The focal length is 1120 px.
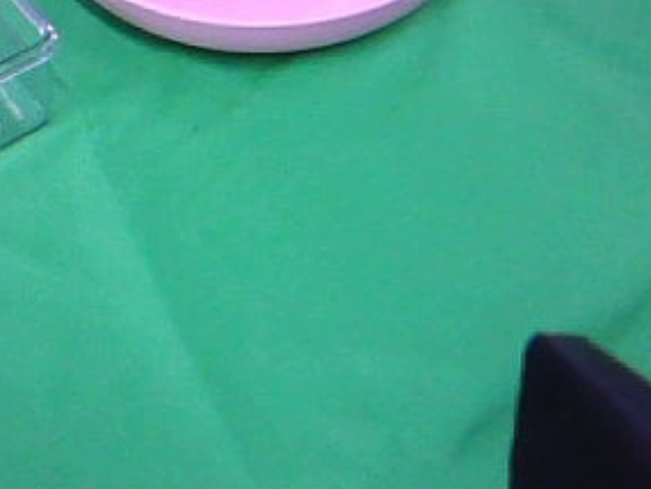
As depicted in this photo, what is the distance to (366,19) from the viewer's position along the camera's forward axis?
47.4cm

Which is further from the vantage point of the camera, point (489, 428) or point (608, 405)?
point (489, 428)

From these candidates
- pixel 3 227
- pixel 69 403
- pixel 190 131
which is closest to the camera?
pixel 69 403

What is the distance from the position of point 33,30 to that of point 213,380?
0.153 metres

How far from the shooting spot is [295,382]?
39.9 cm

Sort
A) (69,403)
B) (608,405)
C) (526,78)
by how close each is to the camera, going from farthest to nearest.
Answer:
(526,78) > (69,403) > (608,405)

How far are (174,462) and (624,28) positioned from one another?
279 mm

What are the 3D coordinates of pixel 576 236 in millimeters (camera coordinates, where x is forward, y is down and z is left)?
(445, -4, -94)

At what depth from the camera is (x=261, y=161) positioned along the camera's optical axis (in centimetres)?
45.1

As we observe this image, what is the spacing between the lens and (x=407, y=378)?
0.405 m

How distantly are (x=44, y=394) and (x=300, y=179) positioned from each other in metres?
0.131

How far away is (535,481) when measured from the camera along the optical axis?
0.122 metres

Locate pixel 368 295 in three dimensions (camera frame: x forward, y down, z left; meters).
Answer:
(0.421, 0.018, -0.015)

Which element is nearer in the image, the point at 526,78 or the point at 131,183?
the point at 131,183

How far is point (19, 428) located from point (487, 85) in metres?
0.239

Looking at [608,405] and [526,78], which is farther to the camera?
[526,78]

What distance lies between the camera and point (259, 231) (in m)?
0.432

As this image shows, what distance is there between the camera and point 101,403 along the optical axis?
15.24 inches

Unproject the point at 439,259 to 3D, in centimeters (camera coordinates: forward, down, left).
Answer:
(43.3, 0.5, -4.2)

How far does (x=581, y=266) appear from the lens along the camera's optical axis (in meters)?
0.438

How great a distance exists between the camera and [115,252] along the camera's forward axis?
1.381 ft

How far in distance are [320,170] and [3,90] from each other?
0.129 m

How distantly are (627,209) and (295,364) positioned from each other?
5.78 inches
